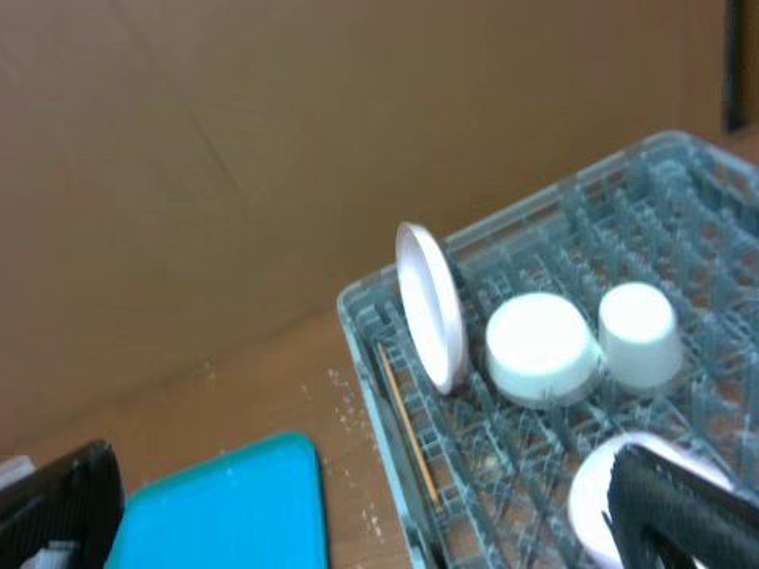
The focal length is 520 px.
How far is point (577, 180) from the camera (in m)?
0.650
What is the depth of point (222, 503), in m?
0.645
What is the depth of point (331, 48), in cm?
58.7
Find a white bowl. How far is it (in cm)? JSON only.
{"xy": [538, 339], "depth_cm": 51.1}
